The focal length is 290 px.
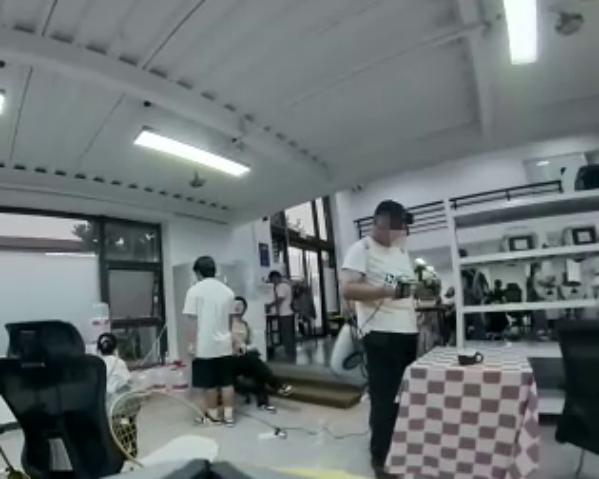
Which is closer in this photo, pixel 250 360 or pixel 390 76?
pixel 390 76

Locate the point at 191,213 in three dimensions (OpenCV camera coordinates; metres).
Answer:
(-1.663, -0.457, 4.385)

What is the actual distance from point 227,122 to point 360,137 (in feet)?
5.381

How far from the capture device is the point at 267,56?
2.168 metres

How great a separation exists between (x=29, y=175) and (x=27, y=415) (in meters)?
3.132

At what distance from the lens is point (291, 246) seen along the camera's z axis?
6.646 m

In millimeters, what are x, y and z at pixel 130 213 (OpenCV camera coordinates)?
(-2398, -484, 3766)

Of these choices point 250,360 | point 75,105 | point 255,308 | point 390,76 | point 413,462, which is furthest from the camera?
point 255,308

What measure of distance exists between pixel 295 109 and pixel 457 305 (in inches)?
91.76

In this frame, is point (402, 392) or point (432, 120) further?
point (432, 120)

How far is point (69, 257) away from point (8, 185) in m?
1.219

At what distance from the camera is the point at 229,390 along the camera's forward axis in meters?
2.526

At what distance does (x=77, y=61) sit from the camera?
4.902 feet

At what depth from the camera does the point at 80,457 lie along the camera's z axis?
2.411 feet

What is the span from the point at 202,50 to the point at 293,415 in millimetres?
3380

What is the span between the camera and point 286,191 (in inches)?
179.14

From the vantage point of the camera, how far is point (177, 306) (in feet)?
13.020

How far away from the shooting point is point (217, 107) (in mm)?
2532

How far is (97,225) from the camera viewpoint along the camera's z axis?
344.9cm

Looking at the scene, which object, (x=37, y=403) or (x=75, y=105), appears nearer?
(x=37, y=403)

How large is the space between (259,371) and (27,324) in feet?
8.657

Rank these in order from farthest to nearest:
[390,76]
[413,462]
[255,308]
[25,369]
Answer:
[255,308] → [390,76] → [413,462] → [25,369]

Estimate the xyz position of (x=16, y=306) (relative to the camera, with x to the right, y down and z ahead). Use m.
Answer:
(-3.286, 0.615, 2.249)
